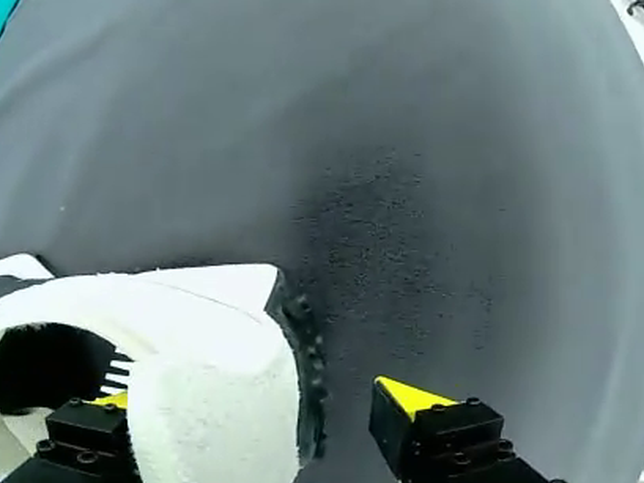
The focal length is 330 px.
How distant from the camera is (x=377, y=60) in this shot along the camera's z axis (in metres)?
0.161

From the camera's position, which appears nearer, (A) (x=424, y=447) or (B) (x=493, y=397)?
(A) (x=424, y=447)

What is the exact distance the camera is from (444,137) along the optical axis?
15.8cm

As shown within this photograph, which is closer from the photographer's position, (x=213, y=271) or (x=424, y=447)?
(x=424, y=447)

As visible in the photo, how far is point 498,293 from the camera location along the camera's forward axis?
15.3cm

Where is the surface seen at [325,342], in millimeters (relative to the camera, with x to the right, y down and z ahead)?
(2, 46, 148)

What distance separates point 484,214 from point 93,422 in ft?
0.584

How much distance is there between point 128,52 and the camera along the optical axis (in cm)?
15.9

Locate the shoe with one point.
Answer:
(218,343)

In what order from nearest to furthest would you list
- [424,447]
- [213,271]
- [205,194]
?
[424,447] < [213,271] < [205,194]

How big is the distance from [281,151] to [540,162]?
14.8cm

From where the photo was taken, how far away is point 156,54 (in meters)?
0.159

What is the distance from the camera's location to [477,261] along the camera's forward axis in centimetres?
15.4

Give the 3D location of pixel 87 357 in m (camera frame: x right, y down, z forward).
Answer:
(-0.109, 0.055, 0.121)

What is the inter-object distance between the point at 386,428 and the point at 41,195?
0.719 ft

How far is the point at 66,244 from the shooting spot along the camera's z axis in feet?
0.485

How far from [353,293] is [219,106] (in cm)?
11.5

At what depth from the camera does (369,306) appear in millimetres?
150
